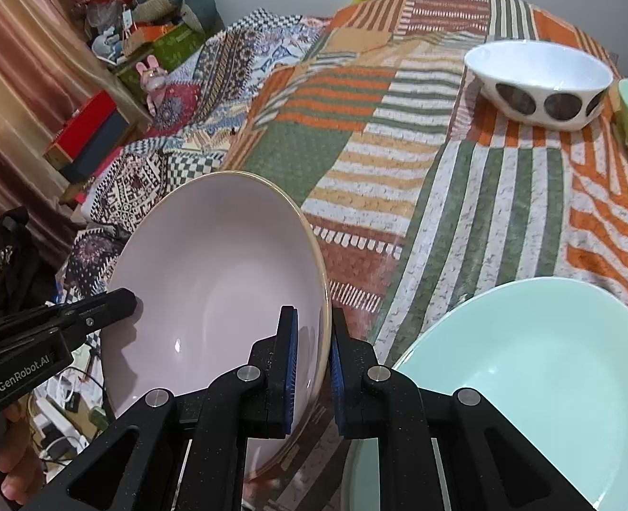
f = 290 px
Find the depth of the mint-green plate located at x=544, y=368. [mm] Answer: 110
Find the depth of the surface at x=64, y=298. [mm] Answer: 466
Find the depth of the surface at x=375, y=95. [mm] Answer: 269
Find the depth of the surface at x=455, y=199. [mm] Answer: 175
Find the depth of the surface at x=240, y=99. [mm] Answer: 664
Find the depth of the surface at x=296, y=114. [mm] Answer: 286
